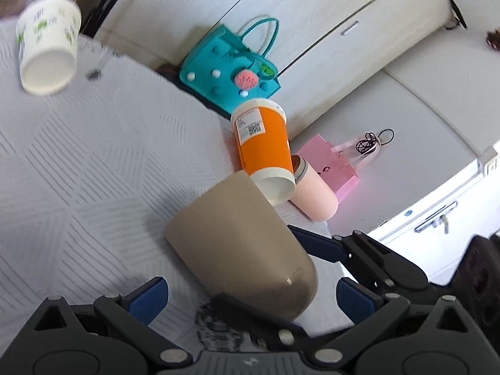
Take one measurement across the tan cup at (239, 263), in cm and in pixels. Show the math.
Actual size ≈ 6.5 cm
Edge pixels: (206, 288), (287, 227)
Size in the image = √((287 − 206)² + (288 − 227)²) = 101 px
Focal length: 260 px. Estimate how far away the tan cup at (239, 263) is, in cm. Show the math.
Distance from the camera = focal length × actual size / size in the image = 260 × 6.5 / 101 = 16.7 cm
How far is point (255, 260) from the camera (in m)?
0.15
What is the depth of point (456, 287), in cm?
14.2
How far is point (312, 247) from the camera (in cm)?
20.7
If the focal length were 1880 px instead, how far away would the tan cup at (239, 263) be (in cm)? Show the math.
Distance from the camera = focal length × actual size / size in the image = 1880 × 6.5 / 101 = 121.0 cm
